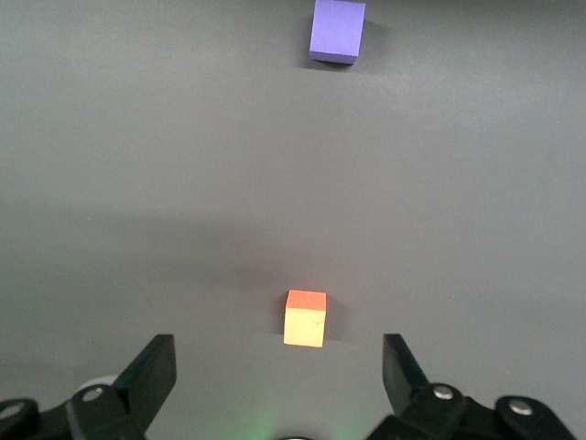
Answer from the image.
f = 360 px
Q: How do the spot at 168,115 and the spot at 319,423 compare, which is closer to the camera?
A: the spot at 168,115
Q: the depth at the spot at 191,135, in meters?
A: ~0.534 meters
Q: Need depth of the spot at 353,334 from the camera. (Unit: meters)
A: ~0.595 meters
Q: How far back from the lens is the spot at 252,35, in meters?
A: ~0.493 meters
